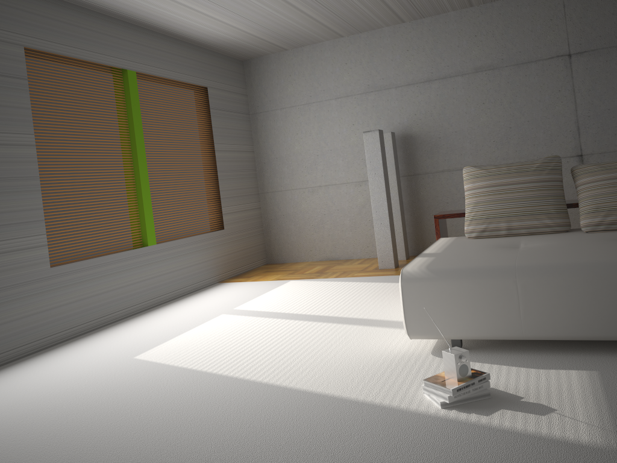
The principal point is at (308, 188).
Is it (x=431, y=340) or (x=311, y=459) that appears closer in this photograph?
(x=311, y=459)

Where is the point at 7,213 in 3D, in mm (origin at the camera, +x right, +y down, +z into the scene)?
(-2437, 196, 4312)

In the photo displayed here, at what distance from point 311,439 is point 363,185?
5.37 m

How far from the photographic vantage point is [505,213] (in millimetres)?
4236

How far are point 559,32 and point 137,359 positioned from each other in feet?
19.3

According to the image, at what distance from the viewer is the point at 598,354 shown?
115 inches

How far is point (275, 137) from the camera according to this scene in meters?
8.03

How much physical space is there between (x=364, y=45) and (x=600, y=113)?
3094 millimetres

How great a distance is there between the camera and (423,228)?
721 cm

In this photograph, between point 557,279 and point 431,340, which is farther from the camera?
point 431,340

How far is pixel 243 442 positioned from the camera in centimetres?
238

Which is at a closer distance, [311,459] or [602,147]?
[311,459]

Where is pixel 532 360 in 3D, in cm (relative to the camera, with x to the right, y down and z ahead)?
(124, 95, 295)

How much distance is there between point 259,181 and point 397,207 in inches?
90.3

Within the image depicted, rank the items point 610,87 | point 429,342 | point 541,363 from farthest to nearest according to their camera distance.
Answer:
point 610,87 → point 429,342 → point 541,363

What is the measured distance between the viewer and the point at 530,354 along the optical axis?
3.05 meters

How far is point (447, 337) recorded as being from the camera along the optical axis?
320 centimetres

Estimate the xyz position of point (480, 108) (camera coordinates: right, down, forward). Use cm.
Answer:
(221, -103, 684)

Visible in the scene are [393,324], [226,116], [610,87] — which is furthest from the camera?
[226,116]

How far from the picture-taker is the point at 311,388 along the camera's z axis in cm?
292

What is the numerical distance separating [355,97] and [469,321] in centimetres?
484

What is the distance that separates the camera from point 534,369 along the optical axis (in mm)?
2812

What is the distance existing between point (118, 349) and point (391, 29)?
5.29 meters
